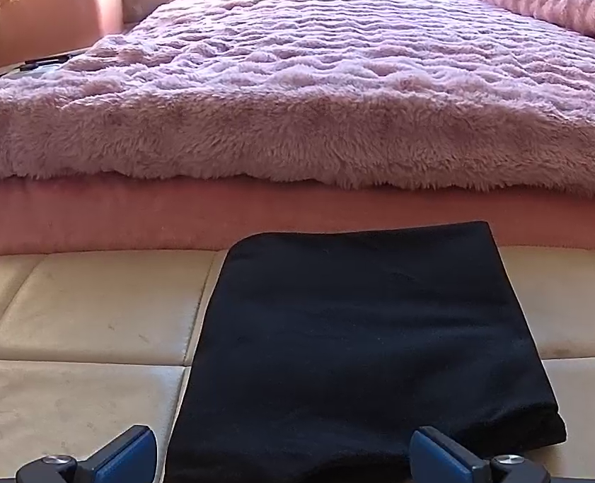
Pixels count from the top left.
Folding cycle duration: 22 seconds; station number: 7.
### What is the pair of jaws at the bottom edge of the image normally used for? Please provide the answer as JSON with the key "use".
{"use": "gripping and picking up objects"}

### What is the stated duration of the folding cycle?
The folding cycle duration is 22 seconds.

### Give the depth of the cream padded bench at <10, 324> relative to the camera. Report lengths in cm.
Approximately 42.4 cm.

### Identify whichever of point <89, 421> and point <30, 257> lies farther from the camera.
Point <30, 257>, by depth.

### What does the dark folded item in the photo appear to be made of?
Black fabric

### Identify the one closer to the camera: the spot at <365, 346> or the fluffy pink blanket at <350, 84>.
The spot at <365, 346>.

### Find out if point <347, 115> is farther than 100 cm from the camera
no

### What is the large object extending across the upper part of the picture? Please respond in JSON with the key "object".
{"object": "fluffy pink blanket"}

